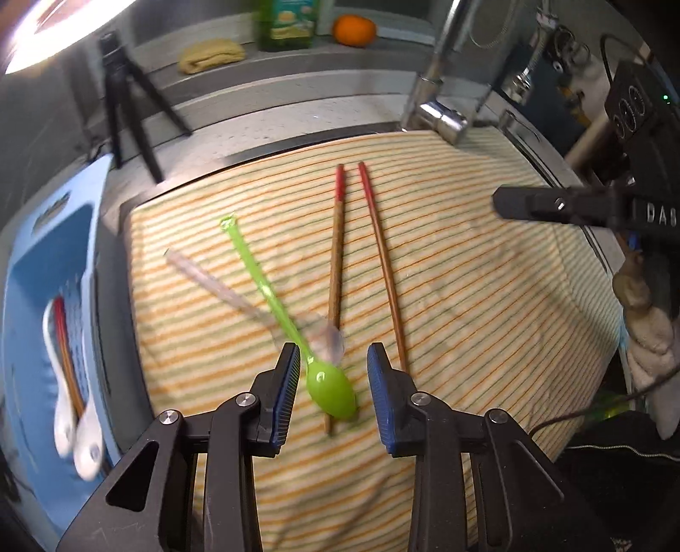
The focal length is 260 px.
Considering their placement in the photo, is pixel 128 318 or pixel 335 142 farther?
pixel 335 142

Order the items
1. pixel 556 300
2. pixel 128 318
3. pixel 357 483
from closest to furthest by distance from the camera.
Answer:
pixel 357 483 < pixel 128 318 < pixel 556 300

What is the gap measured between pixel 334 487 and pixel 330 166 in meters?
0.263

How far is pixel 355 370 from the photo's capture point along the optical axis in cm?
16.5

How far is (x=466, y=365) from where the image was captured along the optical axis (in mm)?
173

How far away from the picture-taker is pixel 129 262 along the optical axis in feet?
0.550

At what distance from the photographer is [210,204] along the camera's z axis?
20.1 centimetres

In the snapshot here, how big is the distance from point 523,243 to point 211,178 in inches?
12.62

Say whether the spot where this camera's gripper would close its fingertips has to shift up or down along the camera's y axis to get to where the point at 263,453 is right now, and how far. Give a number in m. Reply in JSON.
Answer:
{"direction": "down", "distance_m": 0.017}

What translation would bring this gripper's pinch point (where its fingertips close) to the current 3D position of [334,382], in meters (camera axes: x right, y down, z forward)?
(-0.001, 0.025, 0.018)

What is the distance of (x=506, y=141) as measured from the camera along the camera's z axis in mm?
313

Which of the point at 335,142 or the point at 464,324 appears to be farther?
the point at 335,142

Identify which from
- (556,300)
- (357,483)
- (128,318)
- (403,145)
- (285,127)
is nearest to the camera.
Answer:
(357,483)

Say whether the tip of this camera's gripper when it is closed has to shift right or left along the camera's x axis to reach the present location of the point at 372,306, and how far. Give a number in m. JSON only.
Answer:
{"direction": "right", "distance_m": 0.026}

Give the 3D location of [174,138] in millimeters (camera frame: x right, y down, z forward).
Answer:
(-234, -208, 283)

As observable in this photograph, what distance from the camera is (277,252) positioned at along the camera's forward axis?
7.48 inches

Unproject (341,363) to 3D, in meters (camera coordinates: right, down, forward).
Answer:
(0.004, 0.054, 0.166)

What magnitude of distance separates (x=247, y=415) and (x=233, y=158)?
0.954 ft

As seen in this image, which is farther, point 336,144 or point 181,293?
point 336,144

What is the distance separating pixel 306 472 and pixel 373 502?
5.1cm

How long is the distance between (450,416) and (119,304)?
22.0cm

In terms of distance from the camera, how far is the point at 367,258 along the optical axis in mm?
198

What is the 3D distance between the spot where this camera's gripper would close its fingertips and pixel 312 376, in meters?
0.033

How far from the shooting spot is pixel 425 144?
0.268 metres

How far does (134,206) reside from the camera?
231mm

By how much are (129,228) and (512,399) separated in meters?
0.360

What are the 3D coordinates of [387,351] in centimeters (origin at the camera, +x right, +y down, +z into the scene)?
(3.5, 4.8, 17.2)
